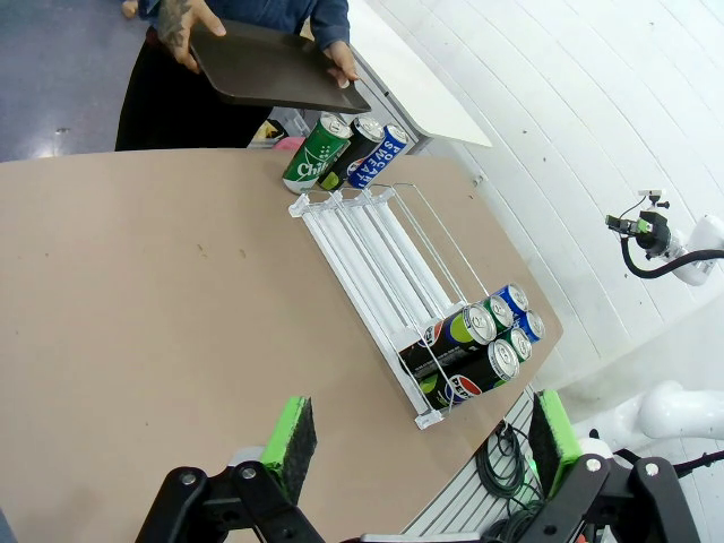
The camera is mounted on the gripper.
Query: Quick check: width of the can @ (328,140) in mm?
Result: 49 mm
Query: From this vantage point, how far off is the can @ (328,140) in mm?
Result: 561 mm
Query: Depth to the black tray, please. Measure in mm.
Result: 678 mm
